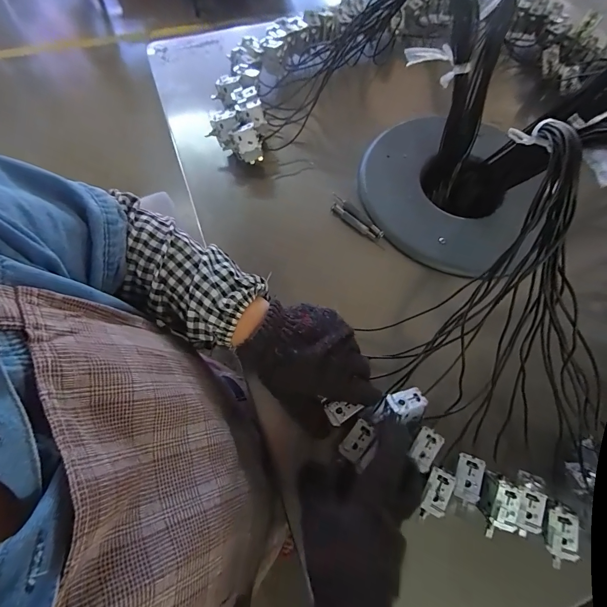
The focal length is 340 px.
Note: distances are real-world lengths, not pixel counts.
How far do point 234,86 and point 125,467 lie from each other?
0.536 meters

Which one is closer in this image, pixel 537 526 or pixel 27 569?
pixel 27 569

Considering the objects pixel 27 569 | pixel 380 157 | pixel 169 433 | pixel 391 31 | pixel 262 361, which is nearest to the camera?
pixel 27 569

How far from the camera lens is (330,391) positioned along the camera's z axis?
12.12 inches

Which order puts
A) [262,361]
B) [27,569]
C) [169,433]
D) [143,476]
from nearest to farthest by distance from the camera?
[27,569] → [143,476] → [169,433] → [262,361]

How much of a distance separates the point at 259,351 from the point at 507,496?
26.5cm

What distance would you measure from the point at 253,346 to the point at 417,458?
7.45 inches

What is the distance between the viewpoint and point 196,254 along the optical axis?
1.051 feet

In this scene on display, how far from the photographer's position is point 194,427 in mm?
245

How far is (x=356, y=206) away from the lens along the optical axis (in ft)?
1.633

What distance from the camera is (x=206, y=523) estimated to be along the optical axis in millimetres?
216

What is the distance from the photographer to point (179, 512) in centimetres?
21.0

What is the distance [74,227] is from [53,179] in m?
0.044

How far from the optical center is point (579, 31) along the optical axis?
0.601m

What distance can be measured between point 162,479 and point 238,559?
0.087 m

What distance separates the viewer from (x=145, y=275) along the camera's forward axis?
1.018ft

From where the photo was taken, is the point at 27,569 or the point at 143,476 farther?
the point at 143,476

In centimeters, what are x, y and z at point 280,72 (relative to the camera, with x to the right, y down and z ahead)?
(-4.1, -40.5, 59.2)

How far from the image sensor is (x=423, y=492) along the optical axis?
30.9 cm

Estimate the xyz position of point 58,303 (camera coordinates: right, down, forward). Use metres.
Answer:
(-0.154, 0.000, 0.212)

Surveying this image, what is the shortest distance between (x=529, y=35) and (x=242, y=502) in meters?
0.951

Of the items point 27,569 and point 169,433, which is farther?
point 169,433

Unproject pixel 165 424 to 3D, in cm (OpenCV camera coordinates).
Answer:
(-9.3, 8.1, 22.8)
